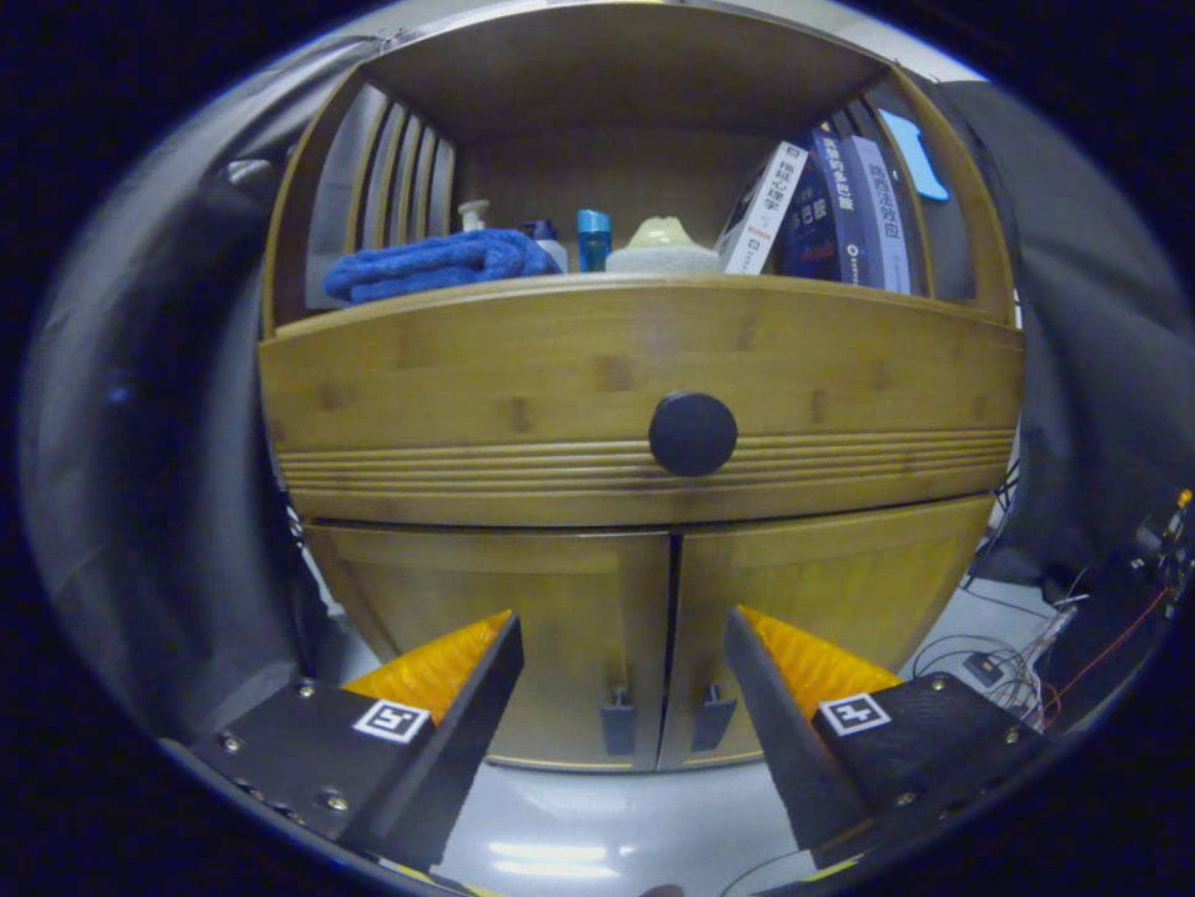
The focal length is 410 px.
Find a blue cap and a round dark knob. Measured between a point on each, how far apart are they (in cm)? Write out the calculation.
Blue cap: pixel (592, 220), depth ≈ 40.0 cm
Round dark knob: pixel (692, 424), depth ≈ 17.5 cm
Difference in the image plane ≈ 31.6 cm
Depth difference = 40.0 − 17.5 = 22.5 cm
Distance = √(difference in the image plane² + depth difference²) = √(31.6² + 22.5²) = 38.8 cm
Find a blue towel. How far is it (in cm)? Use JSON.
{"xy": [486, 255], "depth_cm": 23.5}
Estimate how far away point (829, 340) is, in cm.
19.5
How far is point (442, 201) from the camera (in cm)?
42.1
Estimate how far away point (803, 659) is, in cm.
10.1
